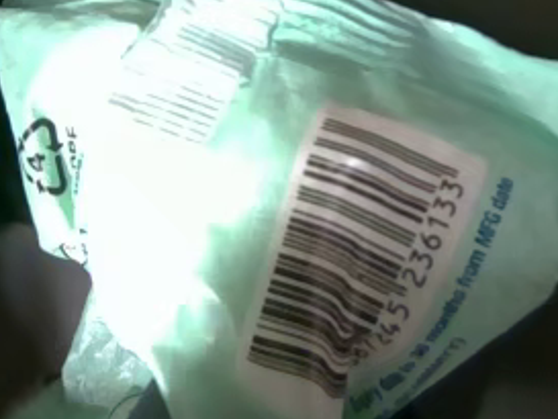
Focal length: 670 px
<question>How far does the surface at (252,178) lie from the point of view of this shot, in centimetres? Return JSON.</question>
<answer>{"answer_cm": 7}</answer>
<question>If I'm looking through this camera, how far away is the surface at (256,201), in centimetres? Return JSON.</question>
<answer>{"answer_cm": 7}</answer>
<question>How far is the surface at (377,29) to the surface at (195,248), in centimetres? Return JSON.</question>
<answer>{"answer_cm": 3}</answer>
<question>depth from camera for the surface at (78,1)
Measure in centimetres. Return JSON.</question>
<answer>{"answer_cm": 9}</answer>
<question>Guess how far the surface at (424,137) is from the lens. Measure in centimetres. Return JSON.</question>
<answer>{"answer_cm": 7}</answer>
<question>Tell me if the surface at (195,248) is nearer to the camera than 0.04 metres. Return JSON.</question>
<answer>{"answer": false}</answer>
